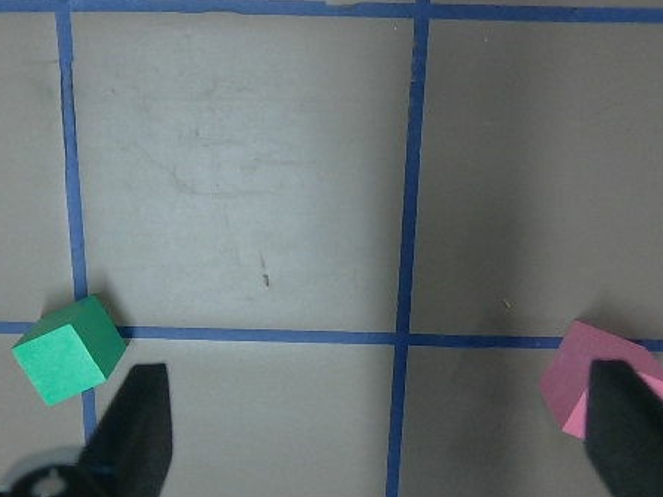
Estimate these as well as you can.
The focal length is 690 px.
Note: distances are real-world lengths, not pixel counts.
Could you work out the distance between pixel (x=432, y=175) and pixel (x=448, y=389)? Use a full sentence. The Euclidean distance from pixel (x=432, y=175) to pixel (x=448, y=389) measures 16.8 cm.
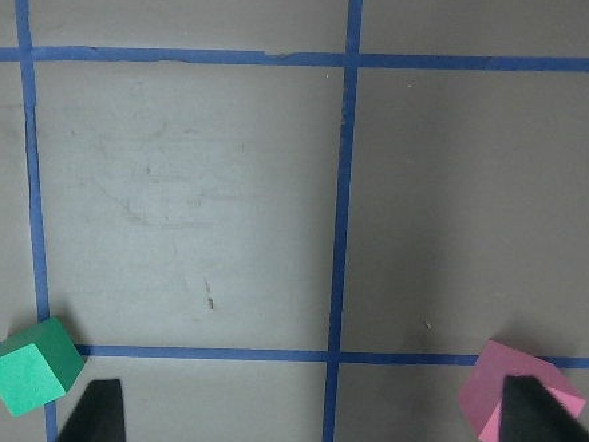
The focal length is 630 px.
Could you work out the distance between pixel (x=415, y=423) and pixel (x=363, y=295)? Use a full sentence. The Euclidean distance from pixel (x=415, y=423) to pixel (x=363, y=295) measures 12.6 cm.
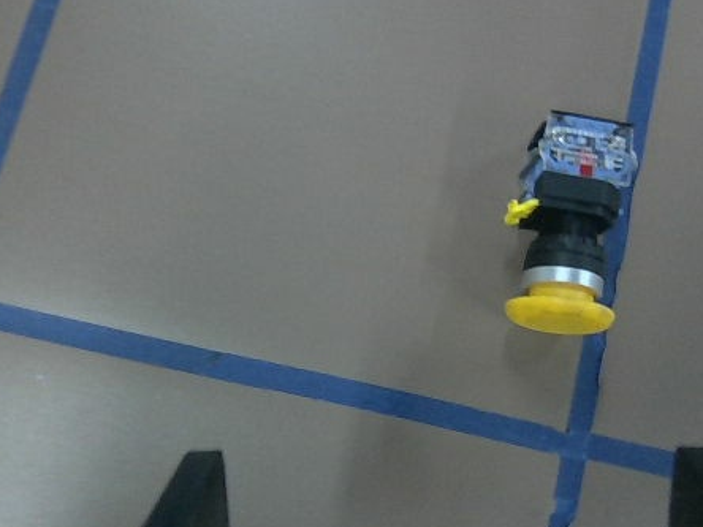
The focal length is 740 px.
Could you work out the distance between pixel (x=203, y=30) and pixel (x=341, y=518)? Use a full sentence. The Euclidean distance from pixel (x=203, y=30) to pixel (x=341, y=518) measures 19.0 cm.
